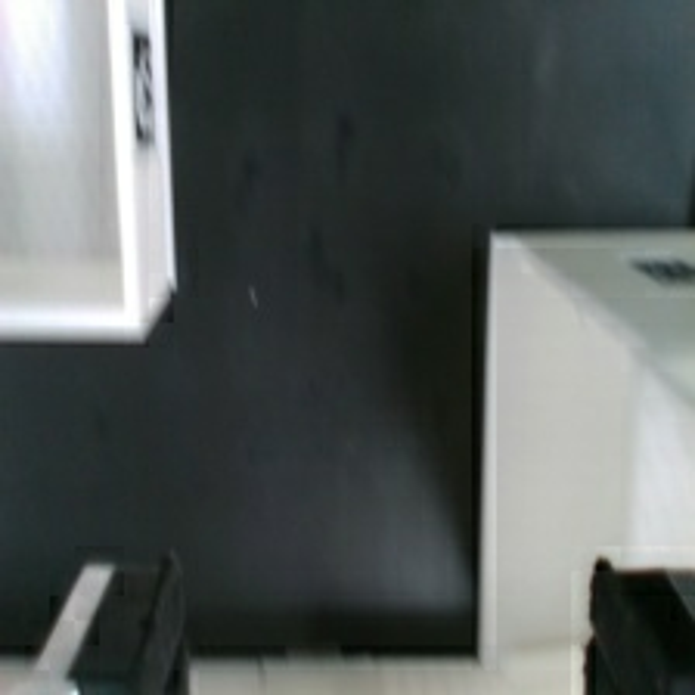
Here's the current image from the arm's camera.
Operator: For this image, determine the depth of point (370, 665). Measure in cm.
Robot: Approximately 23 cm
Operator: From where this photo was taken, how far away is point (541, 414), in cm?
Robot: Approximately 22 cm
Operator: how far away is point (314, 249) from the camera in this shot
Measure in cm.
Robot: Approximately 20 cm
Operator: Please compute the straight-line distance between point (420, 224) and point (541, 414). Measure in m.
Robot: Approximately 0.08 m
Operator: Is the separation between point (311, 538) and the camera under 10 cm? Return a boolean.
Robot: False
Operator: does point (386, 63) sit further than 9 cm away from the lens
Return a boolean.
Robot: True
